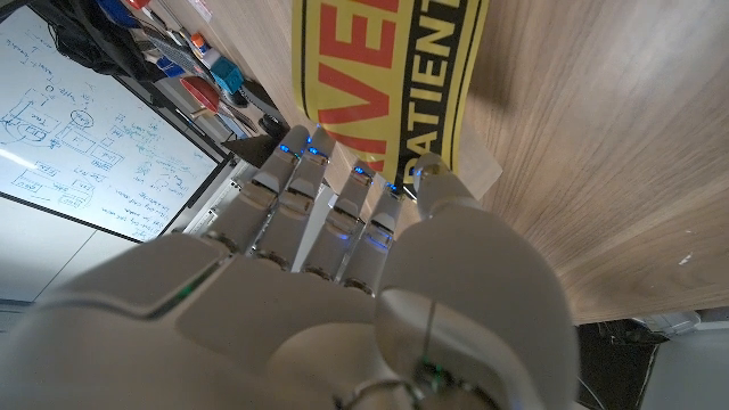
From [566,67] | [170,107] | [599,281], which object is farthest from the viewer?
[170,107]

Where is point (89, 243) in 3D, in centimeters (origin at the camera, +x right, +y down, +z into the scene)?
(-184.7, 20.2, 172.6)

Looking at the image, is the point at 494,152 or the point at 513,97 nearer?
the point at 513,97

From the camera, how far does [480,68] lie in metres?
0.22

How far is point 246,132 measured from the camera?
1.16 m

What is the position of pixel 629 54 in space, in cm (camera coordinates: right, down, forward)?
(16.7, -9.0, 15.6)

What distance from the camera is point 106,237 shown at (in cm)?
178.0

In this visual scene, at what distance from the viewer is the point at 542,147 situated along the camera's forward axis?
0.807 ft

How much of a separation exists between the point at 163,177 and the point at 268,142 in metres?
1.33

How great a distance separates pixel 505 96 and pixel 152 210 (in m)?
2.19

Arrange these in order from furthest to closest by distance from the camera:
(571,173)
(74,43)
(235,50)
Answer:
(74,43) > (235,50) > (571,173)

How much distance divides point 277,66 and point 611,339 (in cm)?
227.7

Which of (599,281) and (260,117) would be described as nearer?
(599,281)

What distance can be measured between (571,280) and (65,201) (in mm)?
2209

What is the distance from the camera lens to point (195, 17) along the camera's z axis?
58.8 centimetres

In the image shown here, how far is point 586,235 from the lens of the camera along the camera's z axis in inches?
12.13

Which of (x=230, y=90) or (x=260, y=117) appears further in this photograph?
(x=260, y=117)

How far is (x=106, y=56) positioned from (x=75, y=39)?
0.11 metres

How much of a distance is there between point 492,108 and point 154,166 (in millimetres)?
2060

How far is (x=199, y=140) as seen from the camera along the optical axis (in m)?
1.84

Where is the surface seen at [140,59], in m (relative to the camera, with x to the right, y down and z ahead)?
(-0.962, -0.615, 1.110)

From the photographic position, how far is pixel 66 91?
1.25 metres

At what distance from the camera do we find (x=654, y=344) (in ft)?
4.81
